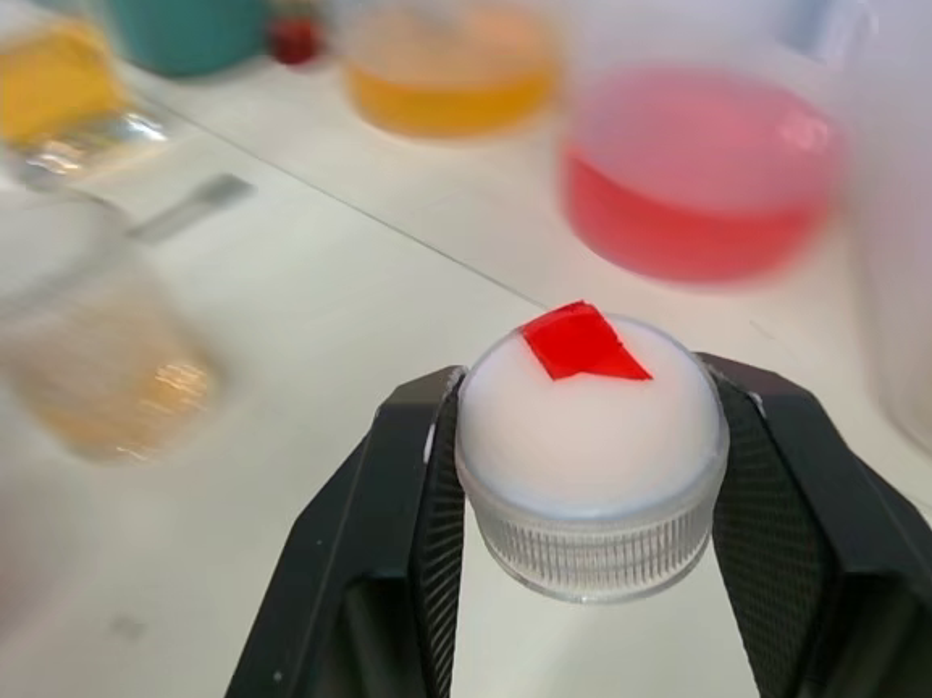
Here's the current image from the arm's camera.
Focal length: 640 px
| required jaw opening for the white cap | 3.3 cm |
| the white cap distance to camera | 7.6 cm |
